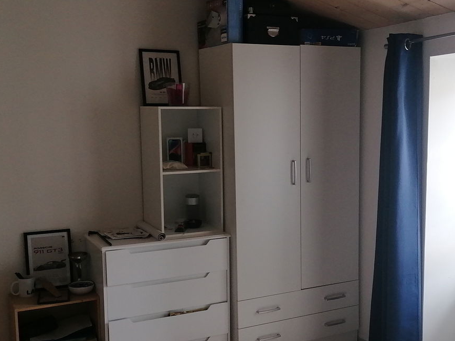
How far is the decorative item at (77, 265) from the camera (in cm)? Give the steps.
Edges: (78, 251), (78, 281)
True size ≈ 16.0 cm
Size in pixels = 281 - 251 = 30 px
Focal length ≈ 650 px
Distance from the camera = focal length * true size / size in pixels = 650 * 16.0 / 30 = 346.7 cm
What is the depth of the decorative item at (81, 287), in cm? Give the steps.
Edges: (68, 288), (94, 287)
True size ≈ 14.0 cm
Size in pixels = sqrt((94 - 68)^2 + (288 - 287)^2) = 26 px
Distance from the camera = focal length * true size / size in pixels = 650 * 14.0 / 26 = 350.0 cm
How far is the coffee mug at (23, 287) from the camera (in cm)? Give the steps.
Edges: (10, 287), (34, 287)
True size ≈ 12.5 cm
Size in pixels = 34 - 10 = 24 px
Distance from the camera = focal length * true size / size in pixels = 650 * 12.5 / 24 = 338.5 cm
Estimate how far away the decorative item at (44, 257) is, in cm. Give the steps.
Edges: (55, 229), (55, 286)
True size ≈ 30.2 cm
Size in pixels = 286 - 229 = 57 px
Distance from the camera = focal length * true size / size in pixels = 650 * 30.2 / 57 = 344.4 cm
